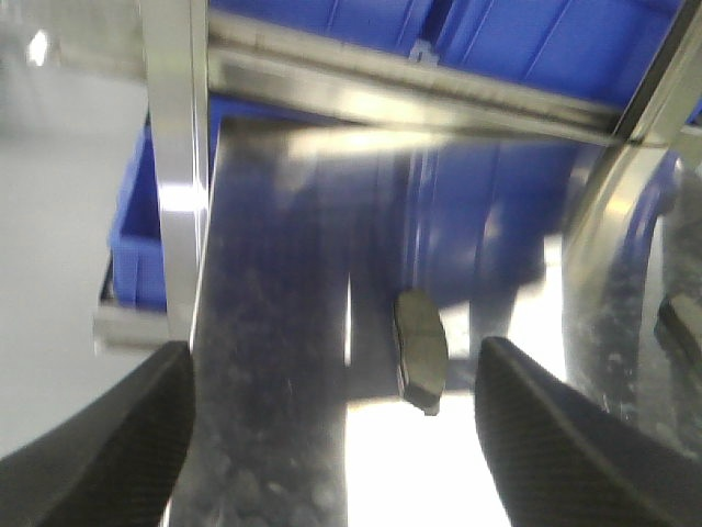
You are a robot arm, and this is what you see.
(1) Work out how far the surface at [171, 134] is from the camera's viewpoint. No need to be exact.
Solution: 0.64 metres
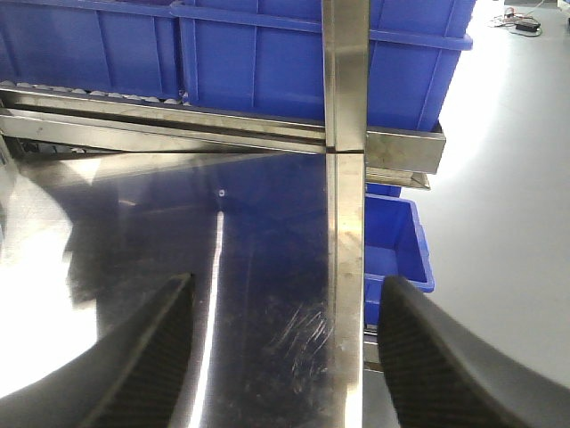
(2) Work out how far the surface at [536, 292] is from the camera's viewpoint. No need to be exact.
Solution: 1.46 metres
